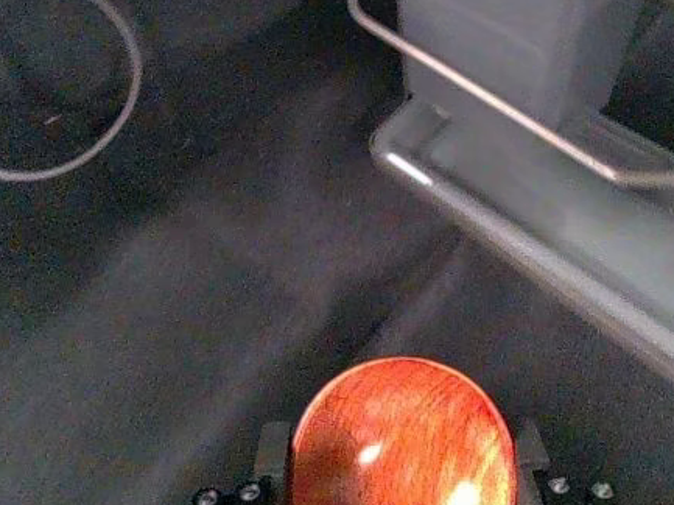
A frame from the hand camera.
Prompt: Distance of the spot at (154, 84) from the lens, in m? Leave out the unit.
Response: 0.29

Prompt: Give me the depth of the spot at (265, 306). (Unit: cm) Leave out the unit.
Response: 24

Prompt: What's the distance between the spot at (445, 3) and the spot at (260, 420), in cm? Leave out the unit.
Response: 15

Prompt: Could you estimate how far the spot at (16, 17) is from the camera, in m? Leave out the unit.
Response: 0.33

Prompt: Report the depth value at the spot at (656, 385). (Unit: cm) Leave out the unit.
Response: 20

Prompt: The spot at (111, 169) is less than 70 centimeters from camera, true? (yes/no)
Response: Yes

